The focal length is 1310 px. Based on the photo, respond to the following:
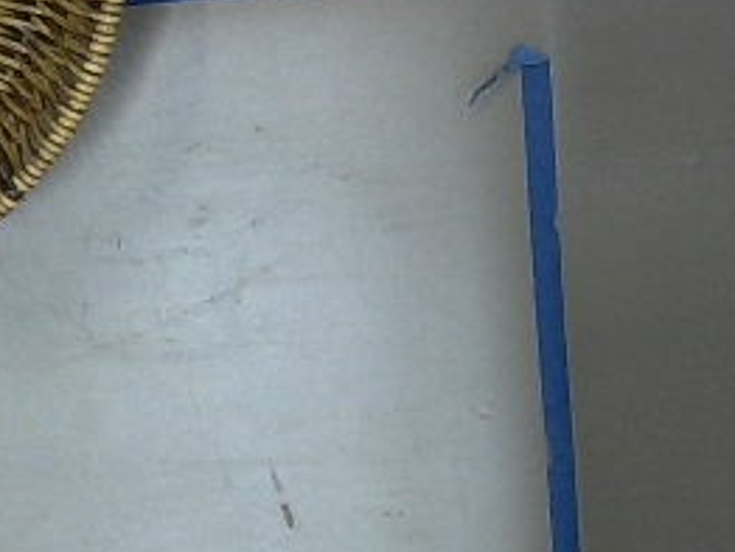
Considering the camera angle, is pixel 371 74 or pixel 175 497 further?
pixel 175 497

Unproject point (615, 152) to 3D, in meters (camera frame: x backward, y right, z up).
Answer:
(-0.443, 0.084, 0.042)

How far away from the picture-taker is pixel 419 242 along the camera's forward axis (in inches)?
17.93

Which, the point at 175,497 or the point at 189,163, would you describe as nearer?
the point at 189,163

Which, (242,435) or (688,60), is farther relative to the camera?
(242,435)

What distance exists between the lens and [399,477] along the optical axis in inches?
18.79

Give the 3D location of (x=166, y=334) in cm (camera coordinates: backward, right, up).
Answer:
(-47.0, -7.2, -2.1)

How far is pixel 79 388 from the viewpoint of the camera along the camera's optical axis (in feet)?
1.567

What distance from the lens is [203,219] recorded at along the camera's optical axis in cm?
45.9

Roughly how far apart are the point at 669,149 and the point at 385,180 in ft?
0.317

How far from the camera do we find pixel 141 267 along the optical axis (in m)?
0.465

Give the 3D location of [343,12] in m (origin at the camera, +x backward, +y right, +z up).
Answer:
(-0.438, -0.008, 0.088)

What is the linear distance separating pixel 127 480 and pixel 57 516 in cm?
3.1

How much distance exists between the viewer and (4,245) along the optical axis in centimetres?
46.6

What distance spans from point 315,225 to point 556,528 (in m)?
0.142

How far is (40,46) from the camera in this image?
432 mm

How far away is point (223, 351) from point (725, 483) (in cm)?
18.6

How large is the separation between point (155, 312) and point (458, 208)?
11.4 centimetres

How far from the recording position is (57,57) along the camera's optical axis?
0.426 meters

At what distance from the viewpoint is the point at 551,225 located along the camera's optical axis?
0.451 metres

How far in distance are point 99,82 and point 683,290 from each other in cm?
21.3
